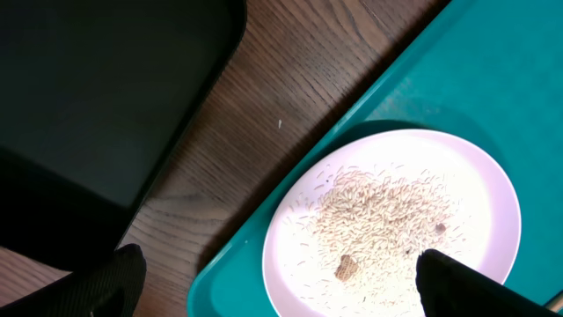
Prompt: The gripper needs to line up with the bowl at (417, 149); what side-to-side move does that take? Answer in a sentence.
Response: The TCP must translate sideways to align with the bowl at (417, 149), by 89 mm to the right.

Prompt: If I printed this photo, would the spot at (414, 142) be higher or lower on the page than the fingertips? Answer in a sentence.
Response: The spot at (414, 142) is higher in the photo.

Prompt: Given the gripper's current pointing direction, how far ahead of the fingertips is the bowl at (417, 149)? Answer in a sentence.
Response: Projected onto the approach axis, the distance from the fingertips to the bowl at (417, 149) comes to 102 mm.

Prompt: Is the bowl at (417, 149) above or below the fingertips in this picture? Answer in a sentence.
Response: The bowl at (417, 149) appears above the fingertips in the picture.

